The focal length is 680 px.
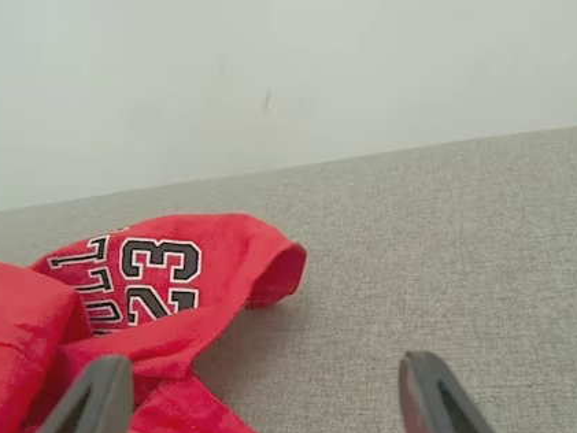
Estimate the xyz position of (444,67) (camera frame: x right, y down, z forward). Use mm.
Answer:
(133, -125, 589)

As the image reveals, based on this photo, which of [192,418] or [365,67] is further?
[365,67]

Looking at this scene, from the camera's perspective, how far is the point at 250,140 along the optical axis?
642mm

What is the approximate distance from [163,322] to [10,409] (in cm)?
6.2

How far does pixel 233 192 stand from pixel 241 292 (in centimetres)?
20.1

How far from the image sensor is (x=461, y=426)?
9.1cm

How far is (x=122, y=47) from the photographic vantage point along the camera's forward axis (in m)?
0.617

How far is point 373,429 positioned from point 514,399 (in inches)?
1.85

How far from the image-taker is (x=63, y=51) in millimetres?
627

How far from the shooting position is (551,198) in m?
0.329

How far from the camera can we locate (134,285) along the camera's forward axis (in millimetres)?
256

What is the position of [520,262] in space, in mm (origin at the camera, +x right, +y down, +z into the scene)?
(97, 19, 280)

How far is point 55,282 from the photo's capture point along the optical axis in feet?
0.801

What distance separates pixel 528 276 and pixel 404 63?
356mm

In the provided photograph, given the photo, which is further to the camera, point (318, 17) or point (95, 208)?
point (318, 17)

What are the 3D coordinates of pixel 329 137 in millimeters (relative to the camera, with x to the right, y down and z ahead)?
(38, -71, 630)

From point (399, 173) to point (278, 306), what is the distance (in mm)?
146

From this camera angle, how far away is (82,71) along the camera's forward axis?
0.633 m

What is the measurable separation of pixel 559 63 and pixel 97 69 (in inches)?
15.82

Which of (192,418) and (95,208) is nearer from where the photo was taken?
(192,418)

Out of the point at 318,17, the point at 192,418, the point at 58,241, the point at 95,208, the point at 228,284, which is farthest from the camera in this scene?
the point at 318,17

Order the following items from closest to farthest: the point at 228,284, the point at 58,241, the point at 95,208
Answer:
1. the point at 228,284
2. the point at 58,241
3. the point at 95,208

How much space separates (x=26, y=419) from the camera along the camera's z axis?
201 millimetres
